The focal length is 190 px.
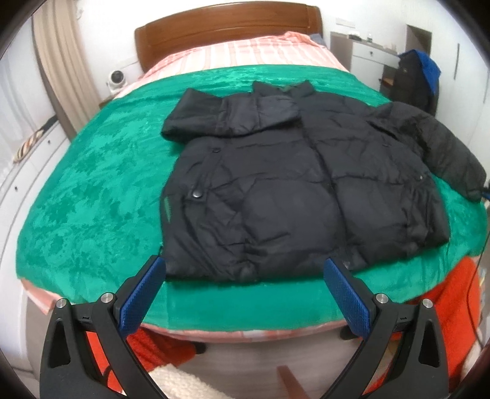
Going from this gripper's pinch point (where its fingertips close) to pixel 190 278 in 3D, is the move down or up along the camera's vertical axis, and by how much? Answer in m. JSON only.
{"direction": "down", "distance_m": 0.053}

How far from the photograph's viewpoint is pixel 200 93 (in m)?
0.407

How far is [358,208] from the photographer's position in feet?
0.703

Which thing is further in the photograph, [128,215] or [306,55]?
[306,55]

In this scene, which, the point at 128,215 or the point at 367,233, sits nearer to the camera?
the point at 367,233

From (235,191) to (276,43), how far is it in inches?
63.56

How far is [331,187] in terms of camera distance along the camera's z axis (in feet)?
0.790

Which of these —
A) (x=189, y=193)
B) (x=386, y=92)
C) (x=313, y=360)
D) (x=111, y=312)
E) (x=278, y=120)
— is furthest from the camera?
(x=386, y=92)

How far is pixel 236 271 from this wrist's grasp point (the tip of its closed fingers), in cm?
8.4

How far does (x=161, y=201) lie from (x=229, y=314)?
7.56 inches

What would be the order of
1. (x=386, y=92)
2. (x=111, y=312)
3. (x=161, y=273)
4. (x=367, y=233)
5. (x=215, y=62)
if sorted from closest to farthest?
(x=111, y=312)
(x=161, y=273)
(x=367, y=233)
(x=215, y=62)
(x=386, y=92)

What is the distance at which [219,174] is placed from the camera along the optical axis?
11.25 inches

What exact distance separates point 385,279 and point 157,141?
1.803ft

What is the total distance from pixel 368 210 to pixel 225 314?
22.2 centimetres

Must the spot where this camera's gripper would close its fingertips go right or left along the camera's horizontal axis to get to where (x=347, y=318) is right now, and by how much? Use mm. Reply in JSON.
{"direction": "right", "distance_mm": 51}

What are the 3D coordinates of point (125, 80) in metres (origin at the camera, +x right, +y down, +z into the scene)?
(-1.252, -1.305, 1.417)

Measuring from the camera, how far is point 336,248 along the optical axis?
20.4 centimetres

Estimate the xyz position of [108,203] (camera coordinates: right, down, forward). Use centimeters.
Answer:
(-28.2, -0.4, 32.5)

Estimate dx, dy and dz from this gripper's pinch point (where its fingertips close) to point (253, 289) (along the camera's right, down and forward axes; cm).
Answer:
(1.2, 6.5, 8.0)

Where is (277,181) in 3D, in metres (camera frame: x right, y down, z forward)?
(0.045, -0.030, 0.248)

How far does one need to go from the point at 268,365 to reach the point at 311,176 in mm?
669

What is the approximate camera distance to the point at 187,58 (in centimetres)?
111.4

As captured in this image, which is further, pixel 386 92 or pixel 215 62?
pixel 386 92

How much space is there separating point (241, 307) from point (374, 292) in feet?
0.573

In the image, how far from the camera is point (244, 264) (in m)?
0.207

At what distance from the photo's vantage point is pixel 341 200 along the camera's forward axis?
0.735 ft

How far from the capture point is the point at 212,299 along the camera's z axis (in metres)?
0.209
